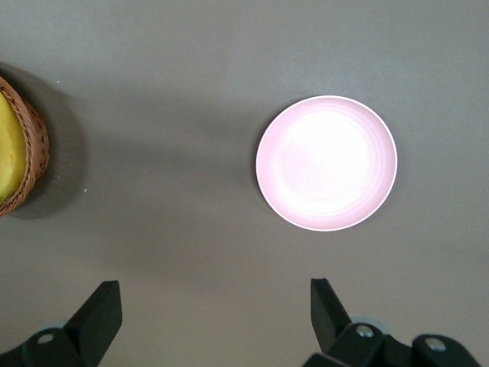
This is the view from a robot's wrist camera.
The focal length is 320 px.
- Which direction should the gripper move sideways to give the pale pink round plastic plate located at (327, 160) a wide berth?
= left
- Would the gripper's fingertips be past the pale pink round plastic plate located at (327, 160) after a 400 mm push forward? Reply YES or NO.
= YES
